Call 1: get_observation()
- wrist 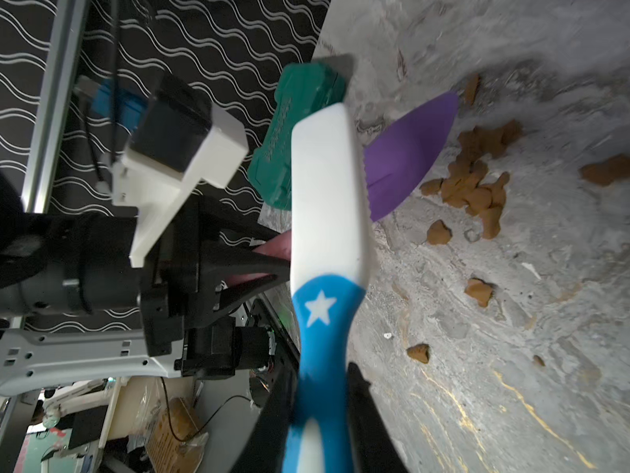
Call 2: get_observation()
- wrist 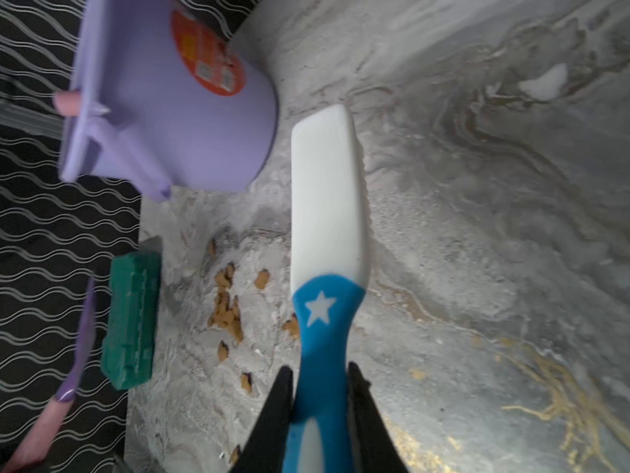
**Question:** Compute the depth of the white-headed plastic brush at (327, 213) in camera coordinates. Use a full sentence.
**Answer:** From the lens, the white-headed plastic brush at (327, 213) is about 10.8 cm away.

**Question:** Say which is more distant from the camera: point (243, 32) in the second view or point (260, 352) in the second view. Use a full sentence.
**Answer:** For point (243, 32) in the second view versus point (260, 352) in the second view, the deeper object is point (243, 32) in the second view.

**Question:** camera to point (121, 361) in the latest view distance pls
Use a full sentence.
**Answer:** The z-distance from the camera to point (121, 361) in the latest view is 50.6 cm.

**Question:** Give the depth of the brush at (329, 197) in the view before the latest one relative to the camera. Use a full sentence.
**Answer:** The range from the camera to the brush at (329, 197) in the view before the latest one is 11.1 cm.

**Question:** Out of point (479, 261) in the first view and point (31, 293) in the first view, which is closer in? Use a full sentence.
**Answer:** Comparing point (479, 261) in the first view with point (31, 293) in the first view, the nearer to the camera is point (31, 293) in the first view.

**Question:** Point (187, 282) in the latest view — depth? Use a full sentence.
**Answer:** The camera sees point (187, 282) in the latest view at a depth of 46.3 cm.

